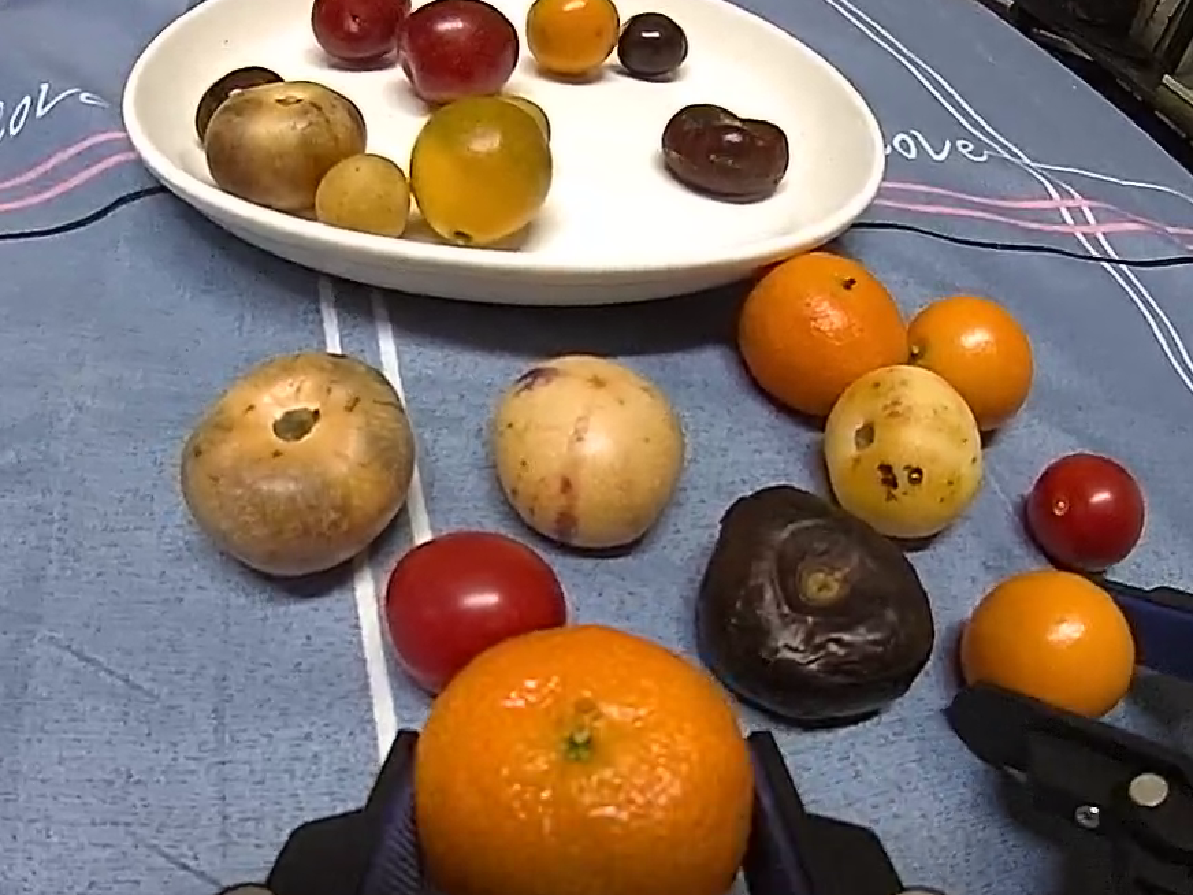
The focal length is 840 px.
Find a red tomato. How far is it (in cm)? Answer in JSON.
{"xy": [461, 590], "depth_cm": 13.5}
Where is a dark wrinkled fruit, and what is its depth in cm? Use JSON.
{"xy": [811, 615], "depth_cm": 14.7}
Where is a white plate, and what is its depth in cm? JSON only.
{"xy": [621, 233], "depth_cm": 23.7}
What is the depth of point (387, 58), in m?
0.285
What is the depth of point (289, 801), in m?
0.133
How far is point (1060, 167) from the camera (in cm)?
33.8
